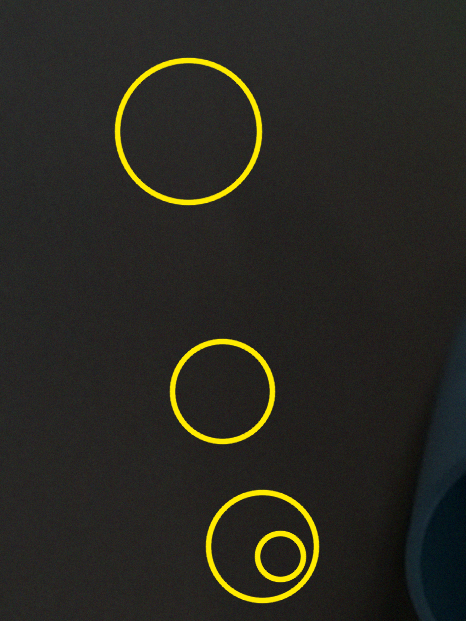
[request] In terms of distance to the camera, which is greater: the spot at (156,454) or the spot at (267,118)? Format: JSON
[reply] {"value": "spot at (267,118)"}
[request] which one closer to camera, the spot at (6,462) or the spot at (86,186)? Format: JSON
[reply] {"value": "spot at (6,462)"}
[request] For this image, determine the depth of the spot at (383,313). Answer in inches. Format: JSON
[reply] {"value_in": 8.1}
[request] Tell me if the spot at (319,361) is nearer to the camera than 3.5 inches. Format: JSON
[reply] {"value": false}
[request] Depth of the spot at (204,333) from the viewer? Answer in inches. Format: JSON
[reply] {"value_in": 6.8}
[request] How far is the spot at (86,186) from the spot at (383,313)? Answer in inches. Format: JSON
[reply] {"value_in": 3.3}
